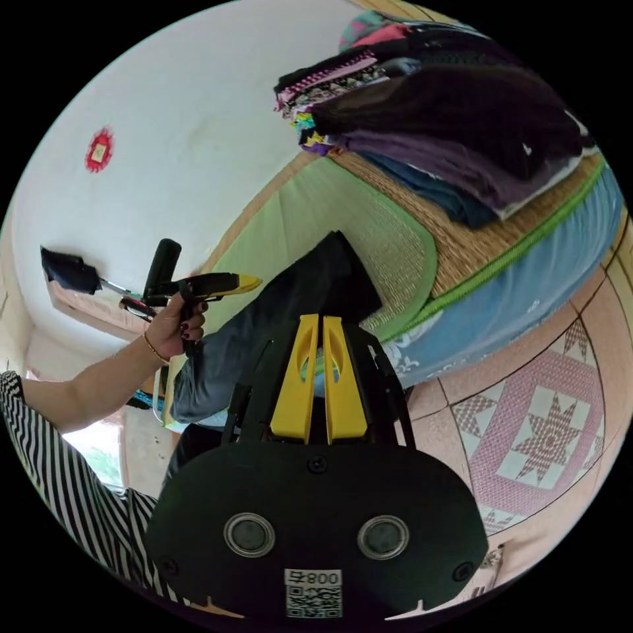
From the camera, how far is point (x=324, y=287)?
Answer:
400 millimeters
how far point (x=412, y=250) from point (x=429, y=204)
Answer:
129 millimeters
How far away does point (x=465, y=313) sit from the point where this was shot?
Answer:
251 millimeters
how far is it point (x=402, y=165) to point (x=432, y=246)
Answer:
235 millimeters
